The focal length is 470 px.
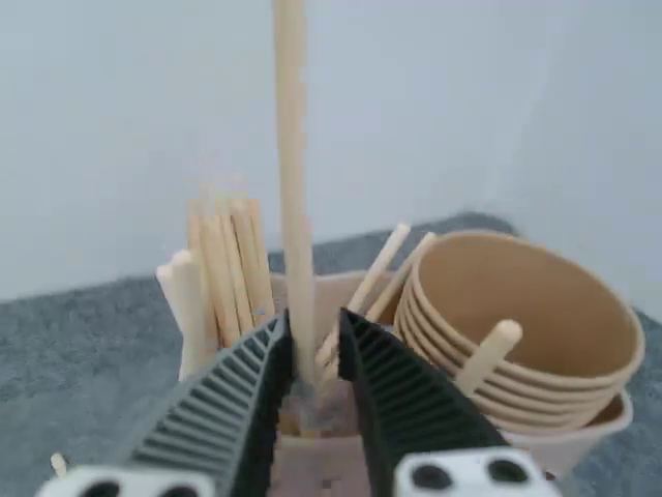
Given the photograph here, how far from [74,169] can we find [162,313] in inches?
4.89

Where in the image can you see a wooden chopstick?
[292,186]

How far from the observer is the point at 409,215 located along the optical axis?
1.885 ft

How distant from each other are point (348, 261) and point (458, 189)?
20.8cm

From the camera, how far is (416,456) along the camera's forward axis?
7.7 cm

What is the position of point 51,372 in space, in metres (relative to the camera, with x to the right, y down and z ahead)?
(-0.181, 0.080, 0.305)

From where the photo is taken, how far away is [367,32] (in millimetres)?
410

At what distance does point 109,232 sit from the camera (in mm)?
373

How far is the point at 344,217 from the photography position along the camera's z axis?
513 millimetres

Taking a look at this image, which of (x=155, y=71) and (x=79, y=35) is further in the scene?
(x=155, y=71)

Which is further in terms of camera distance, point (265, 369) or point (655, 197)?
point (655, 197)

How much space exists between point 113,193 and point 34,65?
0.100 meters

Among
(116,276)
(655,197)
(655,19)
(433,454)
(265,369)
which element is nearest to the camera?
(433,454)

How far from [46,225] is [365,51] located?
0.976 feet

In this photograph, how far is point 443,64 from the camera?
0.476 meters

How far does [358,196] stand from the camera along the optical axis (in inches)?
19.98

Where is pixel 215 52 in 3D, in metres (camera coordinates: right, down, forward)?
(-0.084, -0.146, 0.348)

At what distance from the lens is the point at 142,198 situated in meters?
0.374
